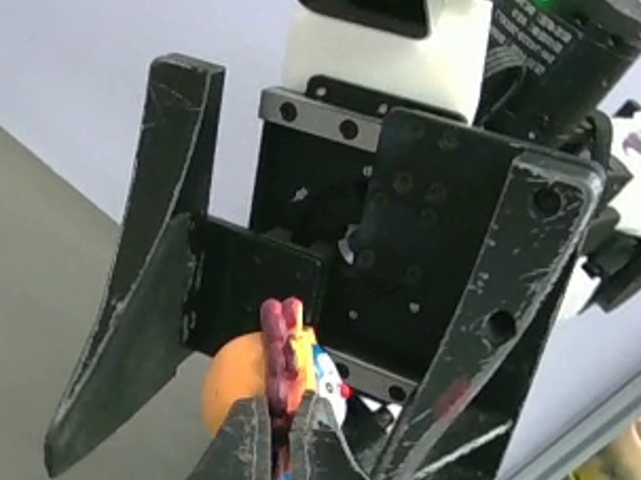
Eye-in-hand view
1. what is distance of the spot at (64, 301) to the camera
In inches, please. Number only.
26.0
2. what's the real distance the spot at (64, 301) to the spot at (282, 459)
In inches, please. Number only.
22.7
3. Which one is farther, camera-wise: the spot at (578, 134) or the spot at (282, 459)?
spot at (578, 134)
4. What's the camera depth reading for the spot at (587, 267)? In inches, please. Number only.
22.7
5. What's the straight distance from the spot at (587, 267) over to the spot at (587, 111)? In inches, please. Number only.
11.9
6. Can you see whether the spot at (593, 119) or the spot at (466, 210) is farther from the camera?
spot at (593, 119)
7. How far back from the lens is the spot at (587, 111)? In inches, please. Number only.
11.6
